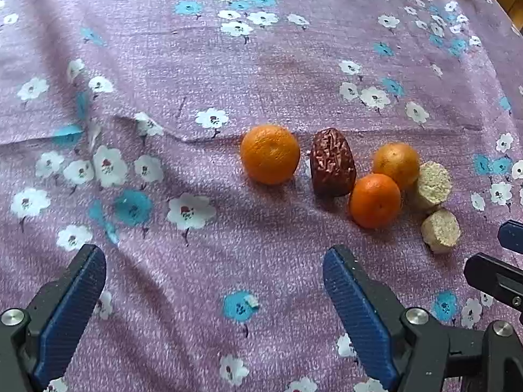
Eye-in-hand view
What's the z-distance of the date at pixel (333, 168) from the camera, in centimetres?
Its depth is about 18.4 cm.
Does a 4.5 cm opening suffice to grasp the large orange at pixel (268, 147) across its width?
Yes
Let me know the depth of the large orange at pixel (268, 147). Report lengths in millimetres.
183 mm.
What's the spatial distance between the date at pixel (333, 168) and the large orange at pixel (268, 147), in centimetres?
Roughly 4.1 cm in a straight line.
